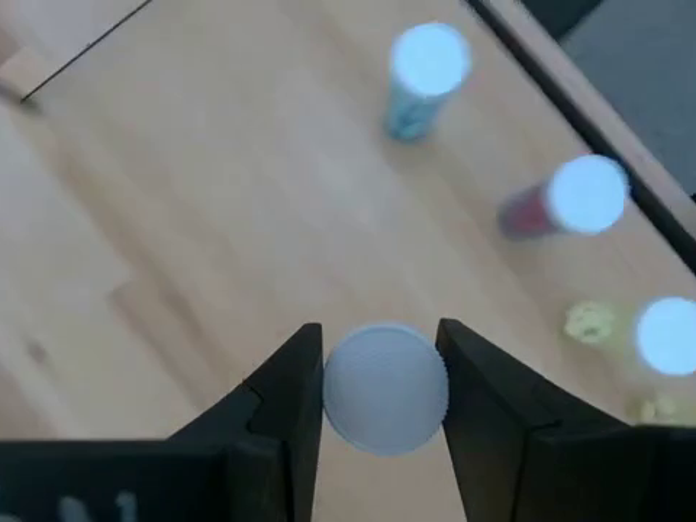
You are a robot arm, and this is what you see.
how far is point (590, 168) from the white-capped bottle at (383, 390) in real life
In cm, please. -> ~11.8 cm
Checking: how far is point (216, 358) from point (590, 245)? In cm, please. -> Approximately 20.1 cm.
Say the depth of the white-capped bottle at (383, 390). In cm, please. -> Approximately 9.3 cm.
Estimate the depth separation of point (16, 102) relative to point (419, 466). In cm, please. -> Point (16, 102) is 5.2 cm farther back.
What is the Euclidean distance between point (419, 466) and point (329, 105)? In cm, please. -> roughly 17.5 cm
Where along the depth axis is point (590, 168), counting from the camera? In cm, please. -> Its depth is about 16.3 cm.
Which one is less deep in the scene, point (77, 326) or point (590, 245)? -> Point (590, 245) is the nearer one.
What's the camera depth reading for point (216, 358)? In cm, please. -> I'd estimate 26.3 cm.
